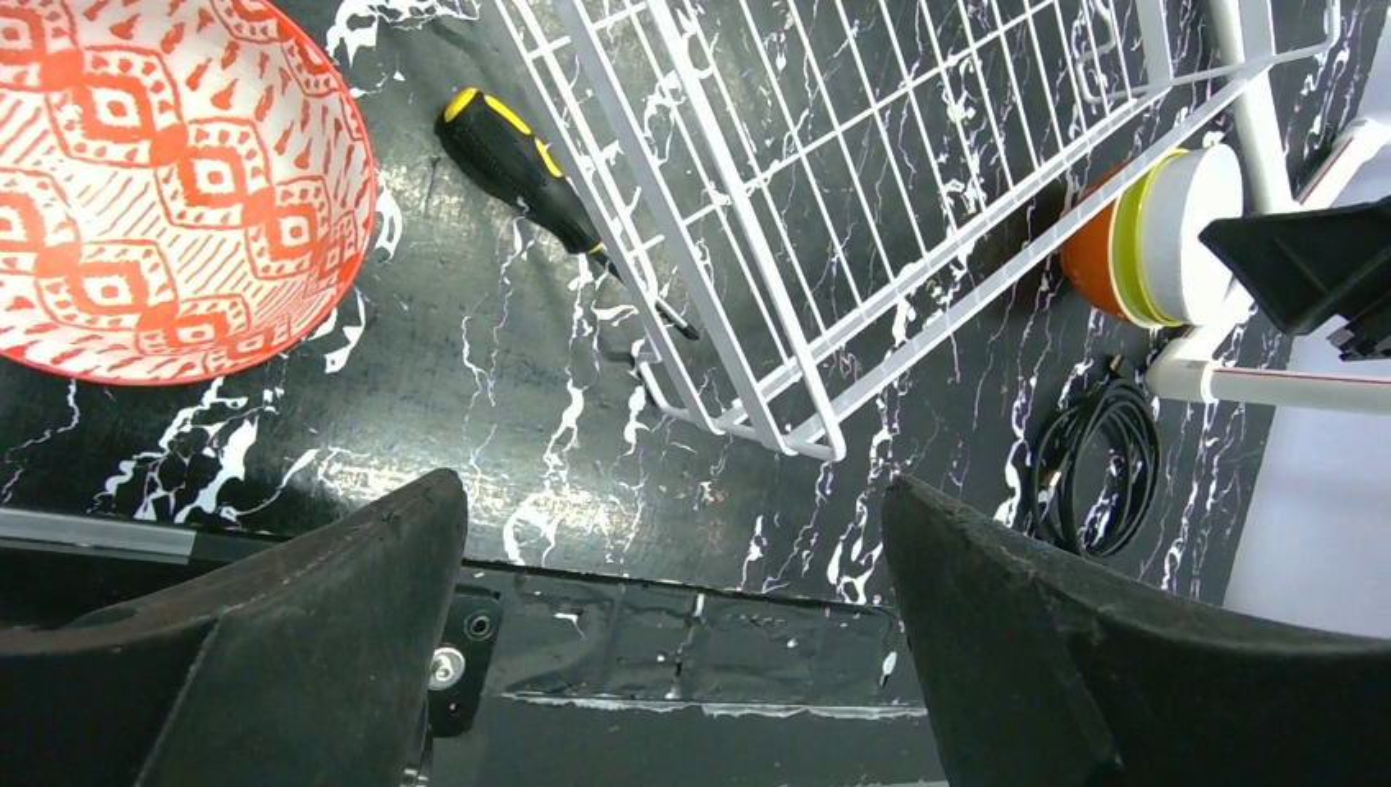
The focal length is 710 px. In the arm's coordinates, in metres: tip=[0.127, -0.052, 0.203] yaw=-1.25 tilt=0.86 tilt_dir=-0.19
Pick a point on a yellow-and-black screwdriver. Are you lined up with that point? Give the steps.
Yellow-and-black screwdriver: at (504, 159)
Where the gripper would land, going straight down: (463, 383)
Offset right in the image ≈ 0.015 m
Offset up in the image ≈ 0.094 m
Image right, in the arm's axes = (cos(yaw), sin(yaw)) = (cos(-1.25), sin(-1.25)) = (0.315, -0.949)
Image up, in the arm's axes = (-sin(yaw), cos(yaw)) = (0.949, 0.315)
Move = offset right × image right + offset up × image up = 0.015 × (0.315, -0.949) + 0.094 × (0.949, 0.315) = (0.094, 0.015) m
Goal = tip + move = (0.127, -0.052) + (0.094, 0.015) = (0.221, -0.037) m
Length of the move = √(0.094² + 0.015²) = 0.095 m
Lined up (within 0.02 m)? 0.095 ≥ 0.02, so no
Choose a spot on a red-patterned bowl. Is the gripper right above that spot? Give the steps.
Red-patterned bowl: at (191, 172)
Where the gripper would land, going straight down: (463, 383)
Offset right in the image ≈ -0.091 m
Offset up in the image ≈ 0.080 m
Image right, in the arm's axes = (cos(yaw), sin(yaw)) = (cos(-1.25), sin(-1.25)) = (0.315, -0.949)
Image up, in the arm's axes = (-sin(yaw), cos(yaw)) = (0.949, 0.315)
Move = offset right × image right + offset up × image up = -0.091 × (0.315, -0.949) + 0.080 × (0.949, 0.315) = (0.047, 0.112) m
Goal = tip + move = (0.127, -0.052) + (0.047, 0.112) = (0.174, 0.060) m
Length of the move = √(0.047² + 0.112²) = 0.121 m
Lined up (within 0.02 m)? 0.121 ≥ 0.02, so no
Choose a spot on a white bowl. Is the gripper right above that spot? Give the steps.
White bowl: at (1194, 192)
Where the gripper would land, going straight down: (463, 383)
Offset right in the image ≈ 0.403 m
Offset up in the image ≈ 0.099 m
Image right, in the arm's axes = (cos(yaw), sin(yaw)) = (cos(-1.25), sin(-1.25)) = (0.315, -0.949)
Image up, in the arm's axes = (-sin(yaw), cos(yaw)) = (0.949, 0.315)
Move = offset right × image right + offset up × image up = 0.403 × (0.315, -0.949) + 0.099 × (0.949, 0.315) = (0.221, -0.351) m
Goal = tip + move = (0.127, -0.052) + (0.221, -0.351) = (0.348, -0.403) m
Length of the move = √(0.221² + (-0.351)²) = 0.415 m
Lined up (within 0.02 m)? 0.415 ≥ 0.02, so no
